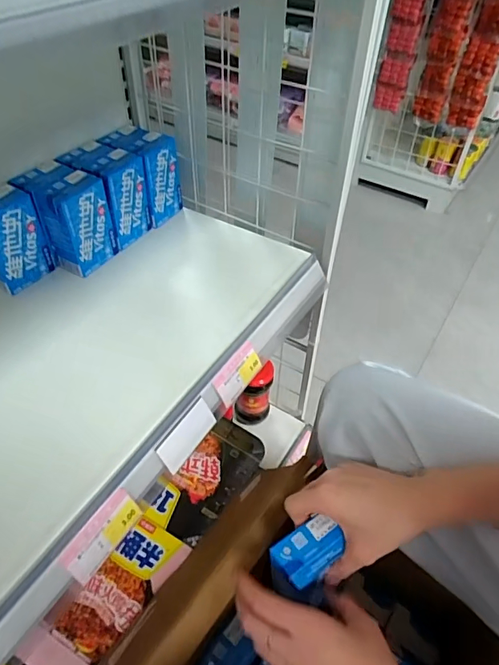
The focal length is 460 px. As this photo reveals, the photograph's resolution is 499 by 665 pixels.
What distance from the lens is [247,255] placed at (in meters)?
0.63

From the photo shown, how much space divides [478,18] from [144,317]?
1304 mm

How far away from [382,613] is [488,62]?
1.40 metres

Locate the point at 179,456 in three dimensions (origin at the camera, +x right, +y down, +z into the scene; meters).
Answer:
(-0.065, 0.114, 0.423)

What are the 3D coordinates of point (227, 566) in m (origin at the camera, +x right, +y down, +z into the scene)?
(-0.021, 0.225, 0.439)

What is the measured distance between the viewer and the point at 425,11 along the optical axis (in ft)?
4.22

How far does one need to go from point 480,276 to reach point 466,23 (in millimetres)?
687

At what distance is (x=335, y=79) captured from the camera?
0.51 metres

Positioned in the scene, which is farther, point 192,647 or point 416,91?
point 416,91

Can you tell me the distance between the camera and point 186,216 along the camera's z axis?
0.67 meters

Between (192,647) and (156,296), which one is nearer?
(192,647)

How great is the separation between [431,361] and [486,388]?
158 mm

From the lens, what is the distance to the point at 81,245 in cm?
54.6

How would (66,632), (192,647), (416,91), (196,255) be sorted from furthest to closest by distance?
(416,91)
(196,255)
(66,632)
(192,647)

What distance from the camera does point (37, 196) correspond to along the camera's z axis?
1.665ft

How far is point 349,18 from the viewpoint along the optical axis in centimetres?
42.8

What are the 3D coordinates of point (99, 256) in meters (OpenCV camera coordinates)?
(-0.189, -0.095, 0.576)

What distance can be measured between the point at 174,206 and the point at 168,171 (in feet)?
0.17

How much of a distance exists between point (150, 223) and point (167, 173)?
72 mm

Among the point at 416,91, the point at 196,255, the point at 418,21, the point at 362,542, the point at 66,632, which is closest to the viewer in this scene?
the point at 362,542

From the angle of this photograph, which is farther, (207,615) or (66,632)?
(66,632)

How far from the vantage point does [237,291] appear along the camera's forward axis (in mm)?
595

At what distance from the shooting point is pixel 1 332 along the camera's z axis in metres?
0.50
